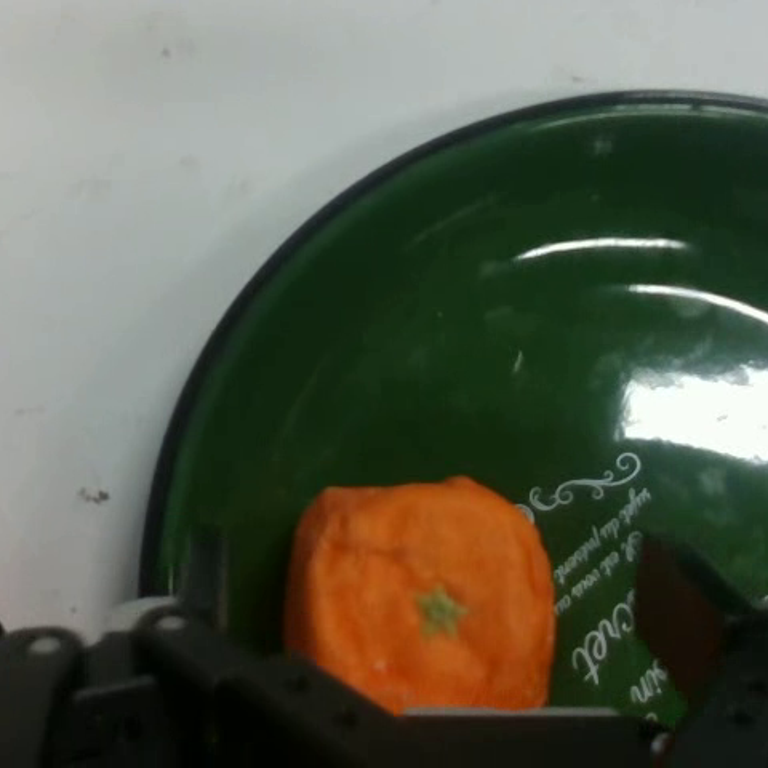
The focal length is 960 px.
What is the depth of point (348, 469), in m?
0.238
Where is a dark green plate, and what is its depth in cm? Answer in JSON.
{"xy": [533, 311], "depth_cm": 24.6}
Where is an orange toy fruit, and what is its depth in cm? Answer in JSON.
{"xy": [420, 584], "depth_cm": 19.6}
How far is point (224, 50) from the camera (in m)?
0.273
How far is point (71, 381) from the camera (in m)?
0.253
